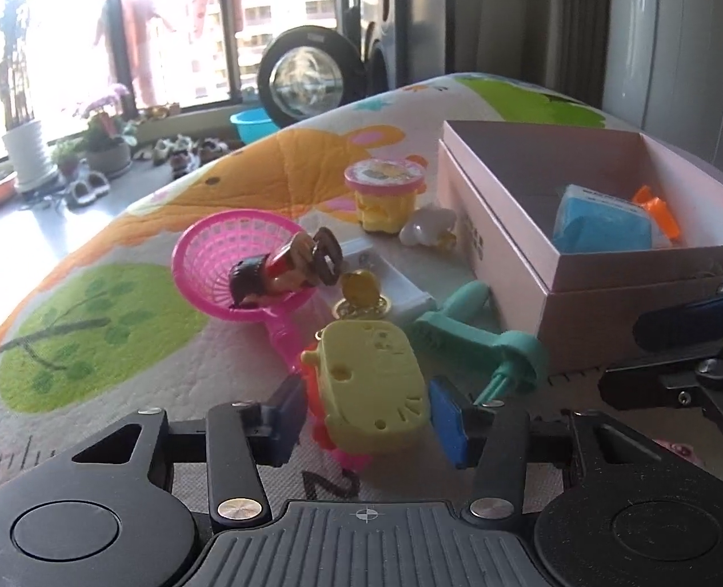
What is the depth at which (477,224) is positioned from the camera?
9.80 inches

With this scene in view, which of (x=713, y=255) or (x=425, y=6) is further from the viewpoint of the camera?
(x=425, y=6)

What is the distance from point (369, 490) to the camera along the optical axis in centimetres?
15.4

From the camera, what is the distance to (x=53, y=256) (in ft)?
4.545

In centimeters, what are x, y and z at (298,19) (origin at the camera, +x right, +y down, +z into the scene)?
(-37.2, -158.8, 210.1)

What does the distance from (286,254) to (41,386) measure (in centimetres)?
16.6

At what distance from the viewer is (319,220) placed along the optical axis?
325mm

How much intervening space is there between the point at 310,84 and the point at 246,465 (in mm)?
1778

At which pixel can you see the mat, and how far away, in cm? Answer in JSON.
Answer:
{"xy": [107, 373], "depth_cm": 20.0}

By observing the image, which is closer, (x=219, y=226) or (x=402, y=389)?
(x=402, y=389)

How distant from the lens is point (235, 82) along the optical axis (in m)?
2.243

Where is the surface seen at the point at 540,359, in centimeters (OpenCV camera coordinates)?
(7.6, 2.8, 16.9)

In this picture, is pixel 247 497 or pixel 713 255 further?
pixel 713 255

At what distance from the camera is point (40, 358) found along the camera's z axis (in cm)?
21.0

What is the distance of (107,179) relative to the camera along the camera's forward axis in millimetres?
1946

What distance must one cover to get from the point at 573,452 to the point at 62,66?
2.989 meters

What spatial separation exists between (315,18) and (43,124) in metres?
1.751

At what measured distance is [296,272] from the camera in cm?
20.1
